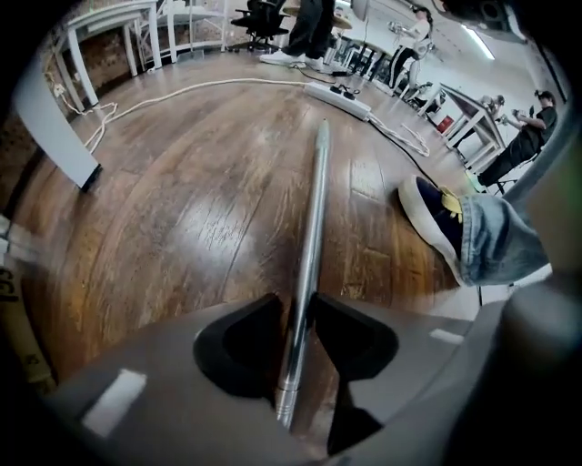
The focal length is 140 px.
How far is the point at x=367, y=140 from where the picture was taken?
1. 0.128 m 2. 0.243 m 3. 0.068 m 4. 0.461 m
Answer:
2
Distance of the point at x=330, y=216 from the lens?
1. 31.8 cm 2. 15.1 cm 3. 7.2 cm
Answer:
2
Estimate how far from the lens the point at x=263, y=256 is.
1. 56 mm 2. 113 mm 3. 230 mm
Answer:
2
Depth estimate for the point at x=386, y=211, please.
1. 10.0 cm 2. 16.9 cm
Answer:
2
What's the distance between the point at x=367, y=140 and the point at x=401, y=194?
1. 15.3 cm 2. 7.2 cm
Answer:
1
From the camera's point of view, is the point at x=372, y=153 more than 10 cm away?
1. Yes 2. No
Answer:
1
